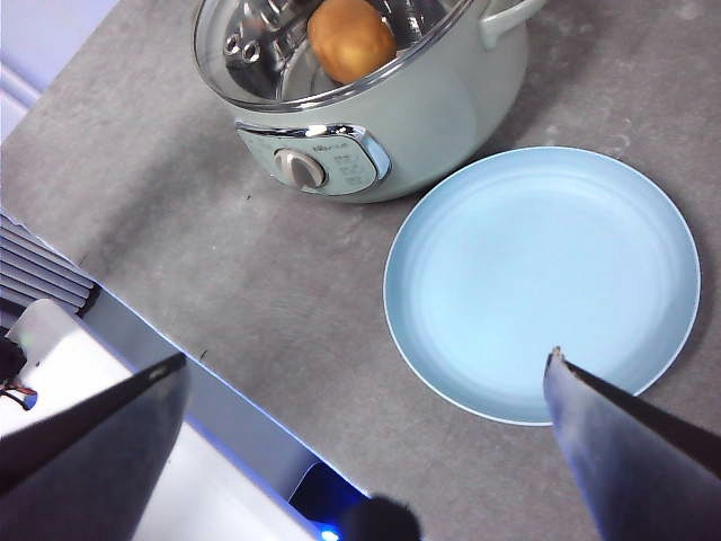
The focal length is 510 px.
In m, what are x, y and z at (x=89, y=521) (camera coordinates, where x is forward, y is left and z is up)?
(0.090, 0.050, -0.045)

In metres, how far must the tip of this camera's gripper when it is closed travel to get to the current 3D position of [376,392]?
0.24

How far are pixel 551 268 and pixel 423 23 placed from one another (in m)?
0.25

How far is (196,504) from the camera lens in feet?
1.28

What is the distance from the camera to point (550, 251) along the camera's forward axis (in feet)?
1.19

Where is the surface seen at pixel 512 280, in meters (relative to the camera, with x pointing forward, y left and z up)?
(0.364, -0.102, -0.008)

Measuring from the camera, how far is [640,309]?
1.064 feet

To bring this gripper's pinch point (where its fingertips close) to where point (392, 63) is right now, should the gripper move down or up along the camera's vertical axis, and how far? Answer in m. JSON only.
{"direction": "up", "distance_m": 0.151}

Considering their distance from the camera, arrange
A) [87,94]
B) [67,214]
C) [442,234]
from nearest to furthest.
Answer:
[442,234]
[67,214]
[87,94]

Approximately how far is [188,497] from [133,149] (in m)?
0.41

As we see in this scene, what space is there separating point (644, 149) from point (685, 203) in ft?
0.17

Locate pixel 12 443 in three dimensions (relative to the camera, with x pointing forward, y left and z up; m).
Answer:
(0.083, 0.058, -0.029)

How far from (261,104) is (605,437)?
30.3 centimetres

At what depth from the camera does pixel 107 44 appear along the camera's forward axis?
733 millimetres

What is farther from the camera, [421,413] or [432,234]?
[432,234]

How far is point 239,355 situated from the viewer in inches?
16.82

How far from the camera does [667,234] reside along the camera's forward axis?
0.33 metres

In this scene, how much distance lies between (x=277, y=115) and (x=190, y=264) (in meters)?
0.21

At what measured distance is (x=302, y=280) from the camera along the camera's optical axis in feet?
1.43

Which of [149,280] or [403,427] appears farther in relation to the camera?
[149,280]

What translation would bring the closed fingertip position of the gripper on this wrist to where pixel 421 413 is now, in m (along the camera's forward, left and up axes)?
(0.218, -0.036, -0.074)

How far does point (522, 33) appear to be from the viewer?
37.2 cm

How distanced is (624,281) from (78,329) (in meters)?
0.49

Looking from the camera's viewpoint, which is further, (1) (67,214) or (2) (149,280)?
(1) (67,214)

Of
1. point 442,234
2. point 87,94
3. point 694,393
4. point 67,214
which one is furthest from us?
point 87,94

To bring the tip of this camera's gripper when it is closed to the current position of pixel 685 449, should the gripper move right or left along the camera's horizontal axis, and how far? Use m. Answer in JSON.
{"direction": "right", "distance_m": 0.054}

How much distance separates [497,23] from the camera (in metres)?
0.32
